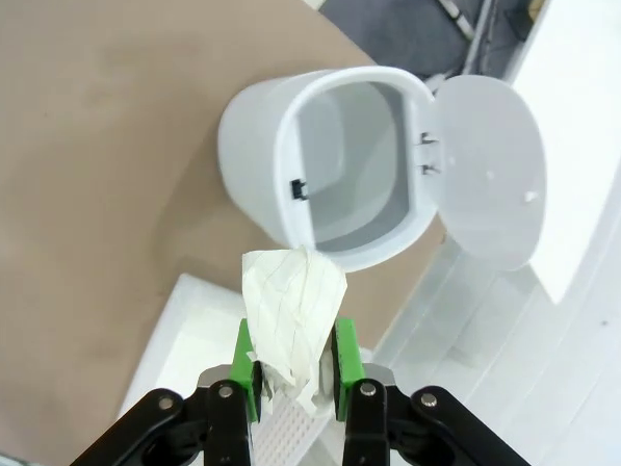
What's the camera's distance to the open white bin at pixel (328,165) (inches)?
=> 14.4 inches
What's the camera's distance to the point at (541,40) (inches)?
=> 19.4 inches
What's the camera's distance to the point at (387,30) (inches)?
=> 52.6 inches
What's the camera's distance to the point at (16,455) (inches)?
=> 11.6 inches
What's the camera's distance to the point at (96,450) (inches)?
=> 2.8 inches
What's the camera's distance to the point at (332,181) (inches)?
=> 14.6 inches
